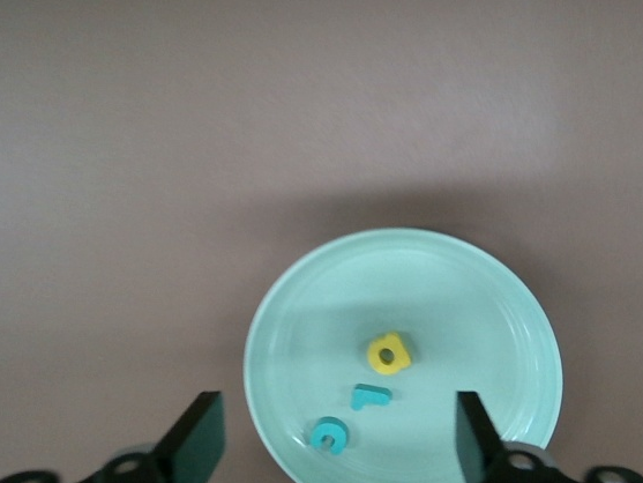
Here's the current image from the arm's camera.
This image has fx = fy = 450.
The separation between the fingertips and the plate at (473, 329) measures 0.14 m.
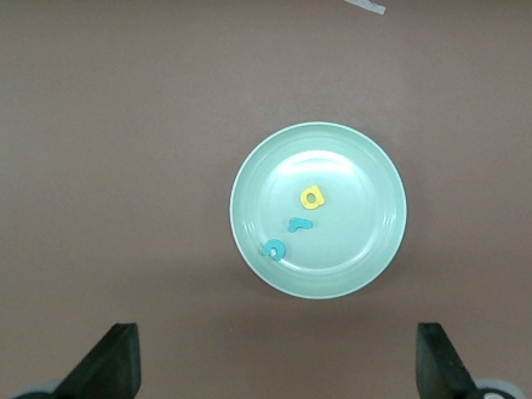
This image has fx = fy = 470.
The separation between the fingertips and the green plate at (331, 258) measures 0.38 m.
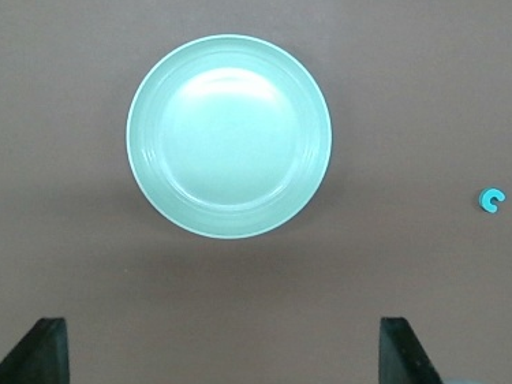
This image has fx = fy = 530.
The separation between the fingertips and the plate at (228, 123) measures 0.37 m.
